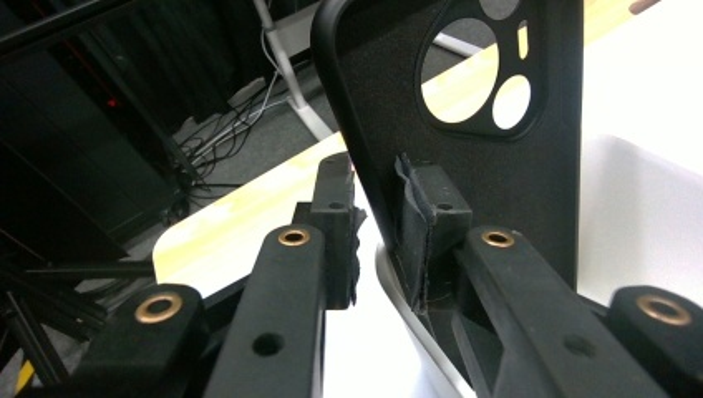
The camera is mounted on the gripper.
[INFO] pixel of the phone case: (498, 191)
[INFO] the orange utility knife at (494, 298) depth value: not in this picture
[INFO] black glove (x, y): no black glove in this image
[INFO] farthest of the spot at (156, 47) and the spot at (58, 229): the spot at (156, 47)
